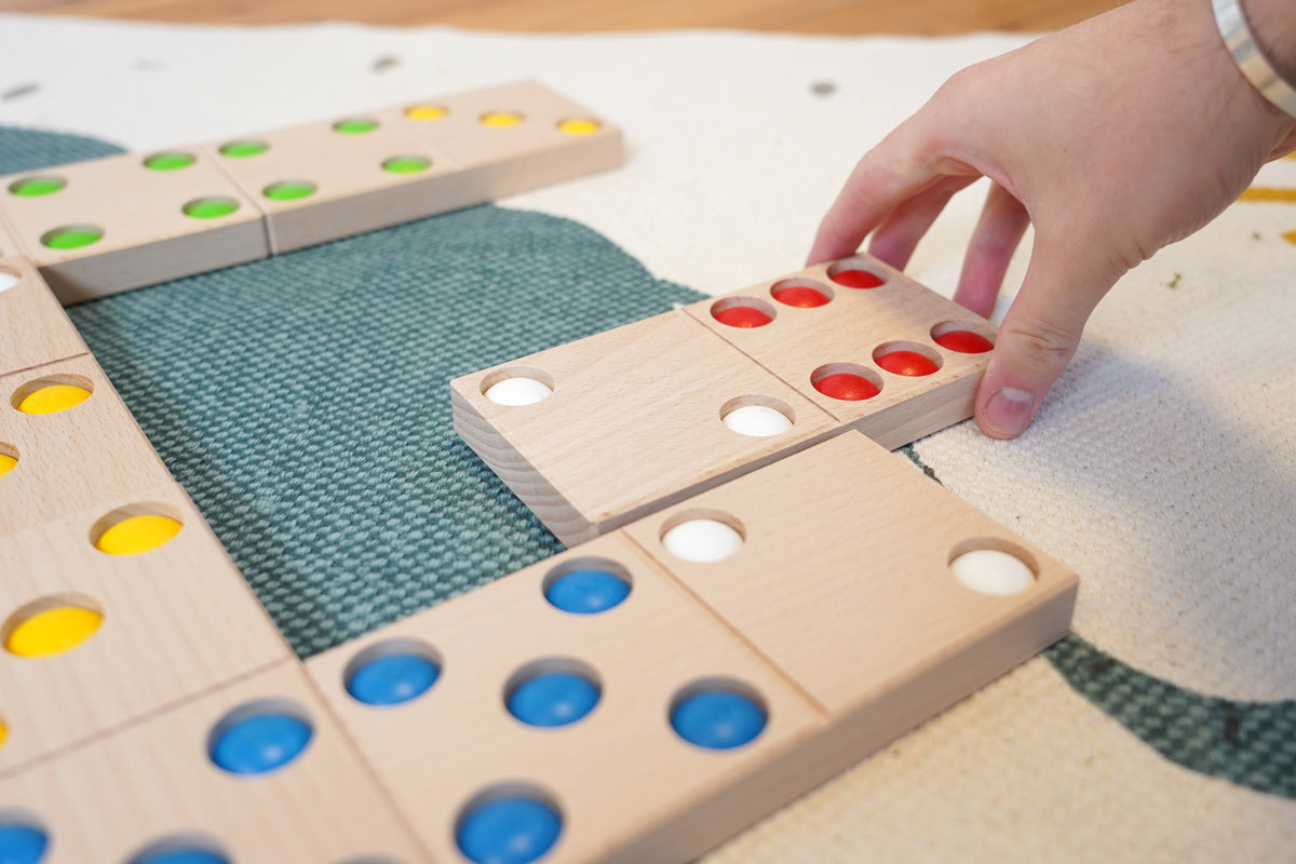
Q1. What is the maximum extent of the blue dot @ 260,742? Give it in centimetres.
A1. Approximately 1.8 cm

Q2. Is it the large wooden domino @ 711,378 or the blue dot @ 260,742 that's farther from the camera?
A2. The large wooden domino

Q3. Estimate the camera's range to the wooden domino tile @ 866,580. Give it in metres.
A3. Approximately 0.342 m

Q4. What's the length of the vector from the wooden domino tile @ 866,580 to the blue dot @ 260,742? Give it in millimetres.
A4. Approximately 116 mm

